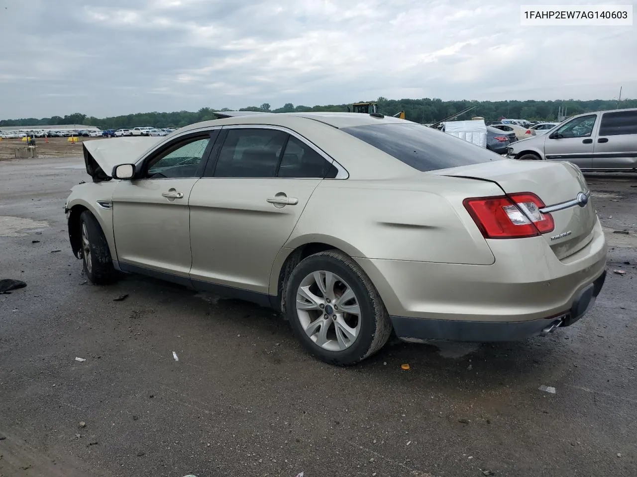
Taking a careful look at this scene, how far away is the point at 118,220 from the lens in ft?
16.1

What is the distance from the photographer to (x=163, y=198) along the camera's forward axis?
14.5 feet

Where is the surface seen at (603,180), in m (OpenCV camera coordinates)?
(7.30, -1.49, 13.59)

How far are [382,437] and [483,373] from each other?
98 centimetres

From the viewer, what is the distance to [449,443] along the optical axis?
105 inches

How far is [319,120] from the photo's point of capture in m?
3.83

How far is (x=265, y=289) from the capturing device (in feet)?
12.5

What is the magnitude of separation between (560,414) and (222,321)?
104 inches

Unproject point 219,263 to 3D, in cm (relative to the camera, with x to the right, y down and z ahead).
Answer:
(-76, 19, 405)

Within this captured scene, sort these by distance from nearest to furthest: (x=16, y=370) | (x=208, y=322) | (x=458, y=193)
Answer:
(x=458, y=193)
(x=16, y=370)
(x=208, y=322)

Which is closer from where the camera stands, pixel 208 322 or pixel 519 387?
pixel 519 387

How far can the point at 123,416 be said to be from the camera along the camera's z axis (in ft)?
9.85

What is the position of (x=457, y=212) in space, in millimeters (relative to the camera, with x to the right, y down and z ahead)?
(753, -141, 2871)

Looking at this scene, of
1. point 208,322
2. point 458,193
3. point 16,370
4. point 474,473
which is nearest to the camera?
point 474,473

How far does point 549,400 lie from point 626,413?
383 millimetres

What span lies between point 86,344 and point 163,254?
37.0 inches

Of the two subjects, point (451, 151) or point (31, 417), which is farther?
point (451, 151)

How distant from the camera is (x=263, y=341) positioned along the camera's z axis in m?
3.99

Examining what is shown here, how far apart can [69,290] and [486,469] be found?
443cm

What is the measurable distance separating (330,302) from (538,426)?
1.39 m

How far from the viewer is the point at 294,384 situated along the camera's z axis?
130 inches

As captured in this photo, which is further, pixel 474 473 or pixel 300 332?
pixel 300 332

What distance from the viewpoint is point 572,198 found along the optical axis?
10.6ft
